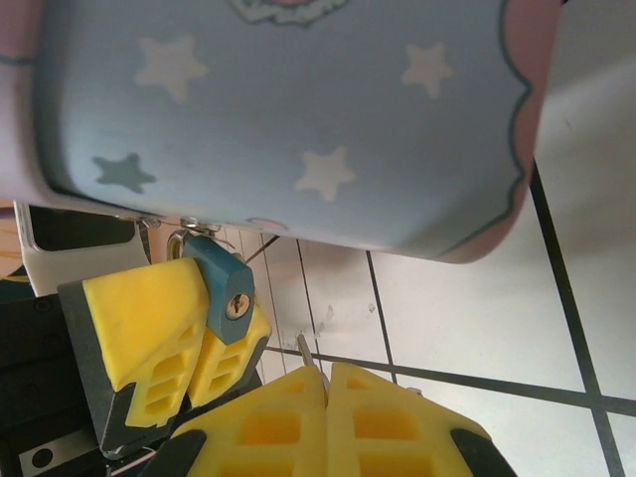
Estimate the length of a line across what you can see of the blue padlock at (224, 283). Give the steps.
Actual size ~ 1.4 cm
Opposite edges: (206, 290), (252, 274)
Apparent size = sqrt((252 - 206)**2 + (290 - 274)**2) = 49 px
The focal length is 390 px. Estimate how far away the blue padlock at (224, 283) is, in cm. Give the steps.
Depth = focal length * actual size / apparent size = 390 * 1.4 / 49 = 11.1 cm
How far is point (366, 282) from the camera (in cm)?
20.4
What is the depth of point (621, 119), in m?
0.087
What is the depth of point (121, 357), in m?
0.108
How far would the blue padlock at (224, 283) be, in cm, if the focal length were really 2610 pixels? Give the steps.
Depth = focal length * actual size / apparent size = 2610 * 1.4 / 49 = 74.6 cm
